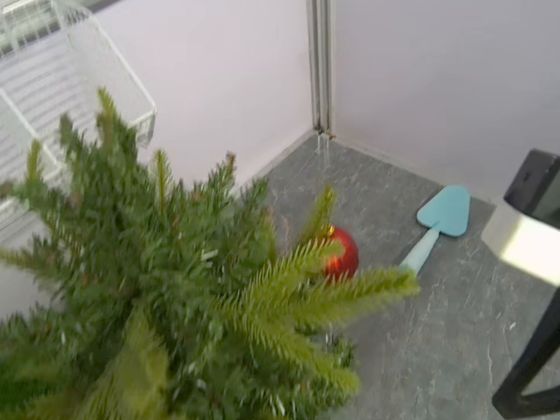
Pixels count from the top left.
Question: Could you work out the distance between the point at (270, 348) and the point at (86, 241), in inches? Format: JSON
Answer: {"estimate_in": 4.8}

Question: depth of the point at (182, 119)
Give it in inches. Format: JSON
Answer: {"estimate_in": 24.7}

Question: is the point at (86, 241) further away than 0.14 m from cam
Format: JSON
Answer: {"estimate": true}

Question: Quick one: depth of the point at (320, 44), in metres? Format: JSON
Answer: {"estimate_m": 0.785}

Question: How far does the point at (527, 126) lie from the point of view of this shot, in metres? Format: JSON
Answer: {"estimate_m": 0.605}

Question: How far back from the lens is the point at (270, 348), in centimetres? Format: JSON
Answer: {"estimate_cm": 23.7}

